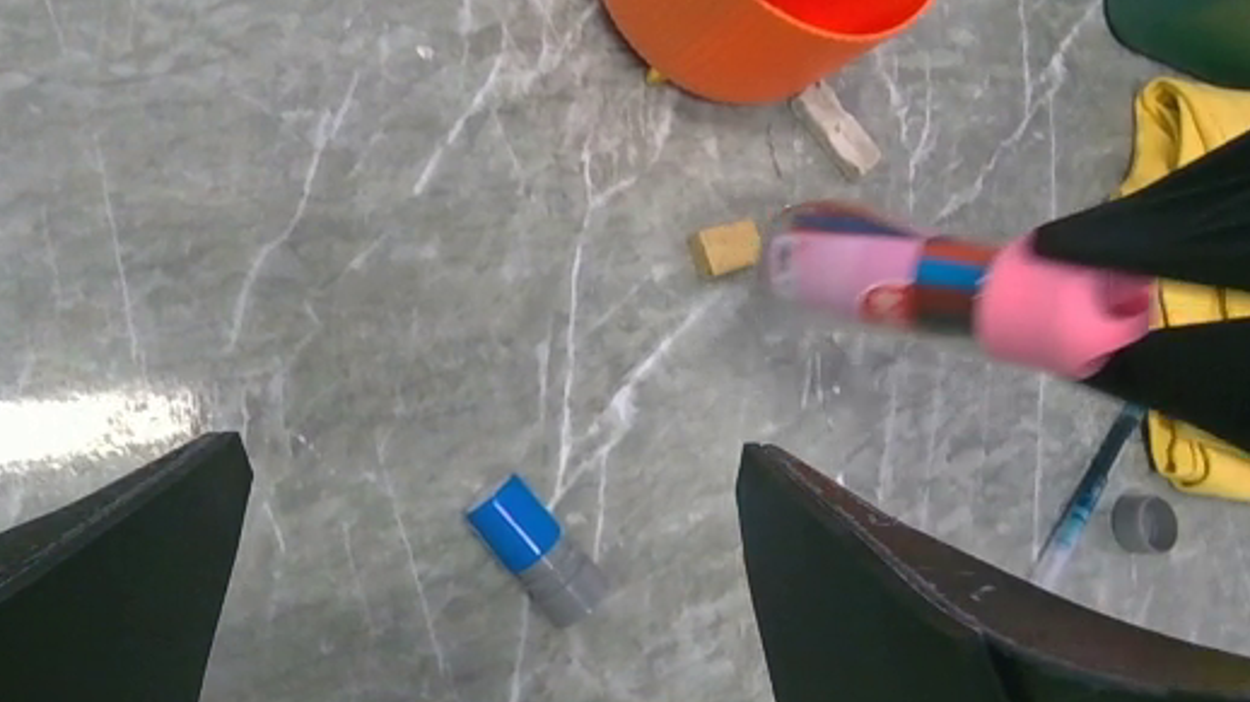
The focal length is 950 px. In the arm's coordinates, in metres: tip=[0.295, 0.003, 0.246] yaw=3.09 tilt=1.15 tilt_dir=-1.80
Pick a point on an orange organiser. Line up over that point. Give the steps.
Orange organiser: at (737, 39)
Going straight down, the gripper lands at: (289, 523)
Offset right in the image ≈ 0.163 m
Offset up in the image ≈ 0.204 m
Image right, in the arm's axes = (cos(yaw), sin(yaw)) = (cos(3.09), sin(3.09)) = (-0.999, 0.052)
Image up, in the arm's axes = (-sin(yaw), cos(yaw)) = (-0.052, -0.999)
Move = offset right * image right + offset up * image up = 0.163 * (-0.999, 0.052) + 0.204 * (-0.052, -0.999) = (-0.173, -0.195) m
Target = tip + move = (0.295, 0.003) + (-0.173, -0.195) = (0.122, -0.192) m
Length of the move = sqrt((-0.173)^2 + (-0.195)^2) = 0.261 m
Lined up already (within 0.02 m)? 0.261 >= 0.02, so no
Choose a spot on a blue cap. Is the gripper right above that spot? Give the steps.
Blue cap: at (512, 522)
Going straight down, the gripper lands at: (289, 523)
Offset right in the image ≈ 0.082 m
Offset up in the image ≈ 0.001 m
Image right, in the arm's axes = (cos(yaw), sin(yaw)) = (cos(3.09), sin(3.09)) = (-0.999, 0.052)
Image up, in the arm's axes = (-sin(yaw), cos(yaw)) = (-0.052, -0.999)
Move = offset right * image right + offset up * image up = 0.082 * (-0.999, 0.052) + 0.001 * (-0.052, -0.999) = (-0.082, 0.003) m
Target = tip + move = (0.295, 0.003) + (-0.082, 0.003) = (0.213, 0.006) m
Length of the move = sqrt((-0.082)^2 + 0.003^2) = 0.082 m
Lined up (within 0.02 m)? 0.082 >= 0.02, so no
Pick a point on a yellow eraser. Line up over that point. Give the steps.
Yellow eraser: at (720, 247)
Going straight down, the gripper lands at: (289, 523)
Offset right in the image ≈ 0.188 m
Offset up in the image ≈ 0.133 m
Image right, in the arm's axes = (cos(yaw), sin(yaw)) = (cos(3.09), sin(3.09)) = (-0.999, 0.052)
Image up, in the arm's axes = (-sin(yaw), cos(yaw)) = (-0.052, -0.999)
Move = offset right * image right + offset up * image up = 0.188 * (-0.999, 0.052) + 0.133 * (-0.052, -0.999) = (-0.195, -0.123) m
Target = tip + move = (0.295, 0.003) + (-0.195, -0.123) = (0.100, -0.120) m
Length of the move = sqrt((-0.195)^2 + (-0.123)^2) = 0.231 m
Lined up already (within 0.02 m)? 0.231 >= 0.02, so no
